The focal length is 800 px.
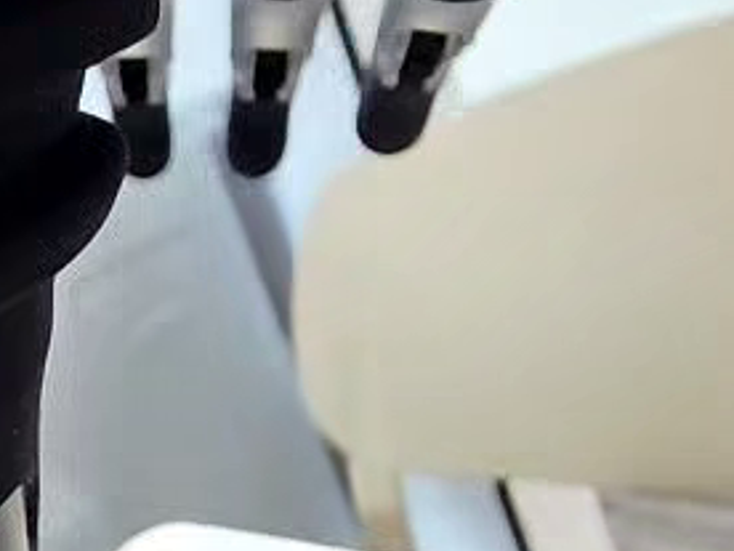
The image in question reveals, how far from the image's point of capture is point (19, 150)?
6.4cm

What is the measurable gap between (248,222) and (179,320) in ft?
0.329

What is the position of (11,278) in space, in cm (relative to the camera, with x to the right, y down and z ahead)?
(-3.0, 0.0, 6.6)

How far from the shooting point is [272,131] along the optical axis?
0.199 meters

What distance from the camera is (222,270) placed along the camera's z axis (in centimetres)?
60.9

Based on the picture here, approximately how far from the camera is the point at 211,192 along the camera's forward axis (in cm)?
60.3

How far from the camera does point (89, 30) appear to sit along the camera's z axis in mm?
64

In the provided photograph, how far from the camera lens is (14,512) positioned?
8.9 centimetres

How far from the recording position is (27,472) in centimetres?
9.1

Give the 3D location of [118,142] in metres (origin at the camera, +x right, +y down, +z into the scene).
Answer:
(-0.025, -0.014, 0.079)

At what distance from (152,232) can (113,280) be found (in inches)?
1.87

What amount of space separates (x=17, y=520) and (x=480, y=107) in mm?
363

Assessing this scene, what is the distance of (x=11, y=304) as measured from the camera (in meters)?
0.069

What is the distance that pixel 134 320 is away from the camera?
55.3cm

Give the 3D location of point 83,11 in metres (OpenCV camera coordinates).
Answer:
(-0.023, -0.022, 0.062)
